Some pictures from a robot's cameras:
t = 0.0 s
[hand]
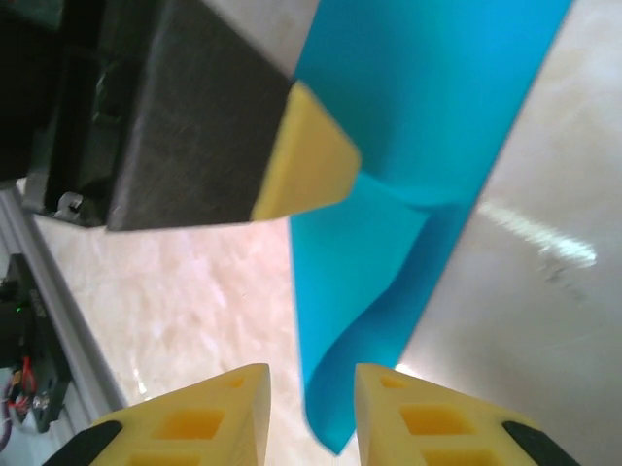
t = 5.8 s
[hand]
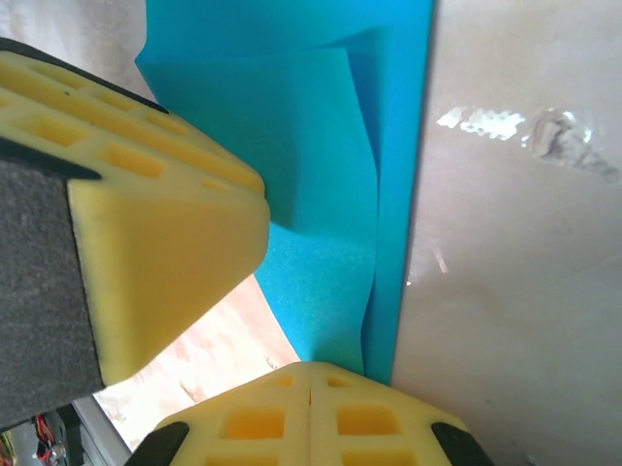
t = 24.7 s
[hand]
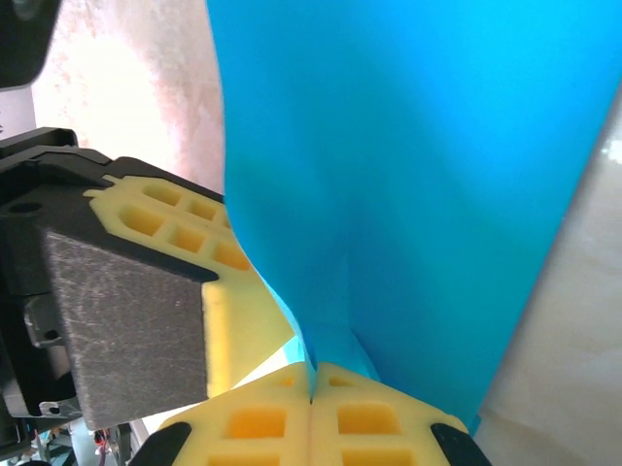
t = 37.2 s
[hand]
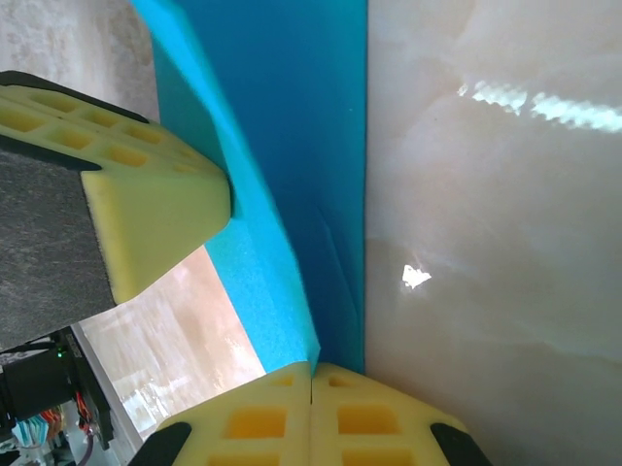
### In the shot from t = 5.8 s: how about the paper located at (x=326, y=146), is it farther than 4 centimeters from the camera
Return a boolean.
true

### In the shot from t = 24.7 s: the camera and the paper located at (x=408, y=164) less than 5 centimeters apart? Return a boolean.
false

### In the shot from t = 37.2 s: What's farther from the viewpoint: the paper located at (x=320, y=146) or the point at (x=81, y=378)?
point at (x=81, y=378)

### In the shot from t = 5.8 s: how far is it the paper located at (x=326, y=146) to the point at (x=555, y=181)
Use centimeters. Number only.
4.0

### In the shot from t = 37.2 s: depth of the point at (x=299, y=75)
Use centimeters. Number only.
7.7

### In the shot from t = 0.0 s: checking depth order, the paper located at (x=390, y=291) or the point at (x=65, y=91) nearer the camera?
point at (x=65, y=91)

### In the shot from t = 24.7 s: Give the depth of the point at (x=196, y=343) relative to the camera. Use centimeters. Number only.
8.8

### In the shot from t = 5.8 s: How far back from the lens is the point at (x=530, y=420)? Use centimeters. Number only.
6.2

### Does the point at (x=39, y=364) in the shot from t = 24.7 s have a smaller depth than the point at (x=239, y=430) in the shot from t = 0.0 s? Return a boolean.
false

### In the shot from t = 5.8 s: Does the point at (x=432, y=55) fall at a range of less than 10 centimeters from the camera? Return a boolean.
true

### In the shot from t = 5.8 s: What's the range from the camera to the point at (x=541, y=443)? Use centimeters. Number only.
6.1

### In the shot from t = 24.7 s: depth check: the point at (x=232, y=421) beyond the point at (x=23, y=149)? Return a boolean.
false

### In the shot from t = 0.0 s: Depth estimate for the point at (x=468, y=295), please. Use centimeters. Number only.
11.2

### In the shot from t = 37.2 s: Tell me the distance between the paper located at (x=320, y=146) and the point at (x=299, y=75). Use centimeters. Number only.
1.5

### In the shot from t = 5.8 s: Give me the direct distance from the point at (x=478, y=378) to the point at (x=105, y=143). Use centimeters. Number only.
7.4

